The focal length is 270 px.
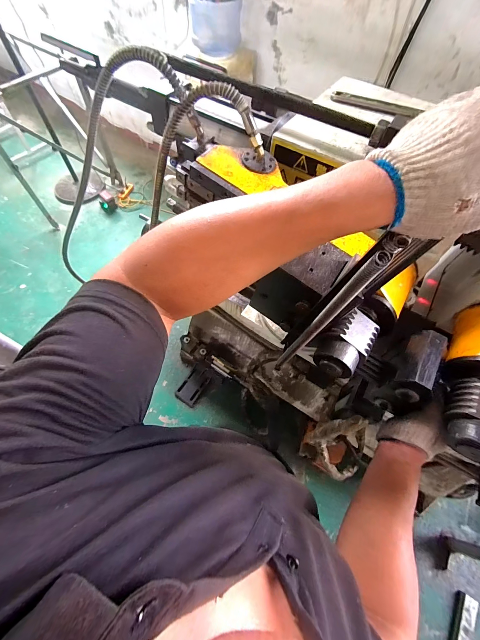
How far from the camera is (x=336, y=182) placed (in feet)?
0.649

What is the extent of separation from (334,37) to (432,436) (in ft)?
5.976

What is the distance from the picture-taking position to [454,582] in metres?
1.175

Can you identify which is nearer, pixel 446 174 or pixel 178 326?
pixel 446 174

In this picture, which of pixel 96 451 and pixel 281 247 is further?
pixel 281 247

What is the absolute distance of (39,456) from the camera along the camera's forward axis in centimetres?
16.1

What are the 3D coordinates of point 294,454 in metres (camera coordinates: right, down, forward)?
(0.295, 0.728, 1.439)

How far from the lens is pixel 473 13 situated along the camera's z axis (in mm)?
1059

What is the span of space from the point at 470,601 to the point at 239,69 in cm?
278.4

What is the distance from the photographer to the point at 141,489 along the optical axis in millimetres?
194

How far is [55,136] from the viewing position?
1.996 meters

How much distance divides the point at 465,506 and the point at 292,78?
248.5 cm

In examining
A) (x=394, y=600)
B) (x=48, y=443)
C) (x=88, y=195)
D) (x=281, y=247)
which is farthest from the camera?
(x=88, y=195)

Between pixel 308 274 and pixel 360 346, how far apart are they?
164mm

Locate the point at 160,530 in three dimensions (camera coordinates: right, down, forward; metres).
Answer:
(-0.053, 0.141, 0.179)

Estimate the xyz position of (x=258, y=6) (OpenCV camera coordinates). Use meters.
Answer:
(0.094, -1.595, 1.356)

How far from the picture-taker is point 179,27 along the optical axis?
1597 millimetres

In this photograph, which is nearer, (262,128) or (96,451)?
(96,451)

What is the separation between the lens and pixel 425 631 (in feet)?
3.650

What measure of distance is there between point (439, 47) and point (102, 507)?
1910 millimetres

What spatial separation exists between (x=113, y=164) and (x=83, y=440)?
8.572 ft

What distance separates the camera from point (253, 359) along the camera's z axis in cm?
140.7

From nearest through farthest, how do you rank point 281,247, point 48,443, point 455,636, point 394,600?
point 48,443, point 281,247, point 394,600, point 455,636
